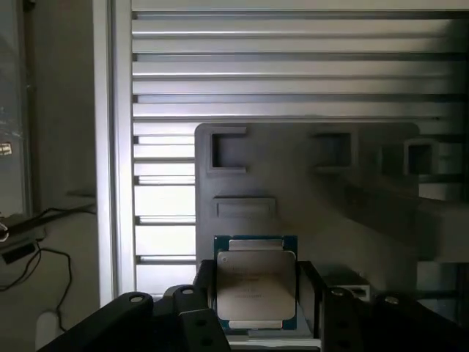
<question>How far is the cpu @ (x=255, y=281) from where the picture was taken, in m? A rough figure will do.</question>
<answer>About 0.14 metres.</answer>
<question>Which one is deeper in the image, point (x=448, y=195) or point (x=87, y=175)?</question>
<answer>Point (x=87, y=175) is further away.</answer>
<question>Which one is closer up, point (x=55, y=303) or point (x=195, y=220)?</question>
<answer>Point (x=195, y=220), by the look of it.</answer>
